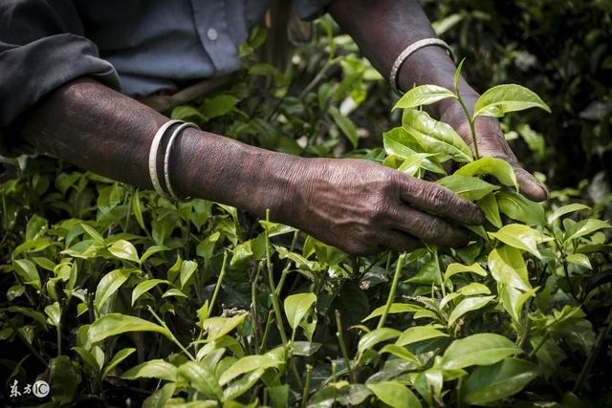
For point (x=146, y=2) and point (x=47, y=115), which is farther from the camera?
A. point (x=47, y=115)
B. point (x=146, y=2)

B. point (x=146, y=2)

What's the depth to the silver bangle at pixel (x=168, y=160)?
A. 203.8 cm
B. 96.5 cm
C. 45.7 cm
D. 21.7 cm

B. 96.5 cm

The plant stem at pixel (x=273, y=288) — depth?
A. 87.5 cm
B. 161.7 cm

A. 87.5 cm

Distance of the plant stem at pixel (x=273, y=288) relative to the silver bangle at pixel (x=168, y=160)?
A. 16.8 cm
B. 24.5 cm

A. 16.8 cm

How far does the camera sit from point (x=460, y=213)?
A. 88.6 cm
B. 127.7 cm
C. 184.1 cm

A. 88.6 cm

Estimate depth: point (x=378, y=231).
A. 91.6 cm
B. 47.5 cm

A. 91.6 cm

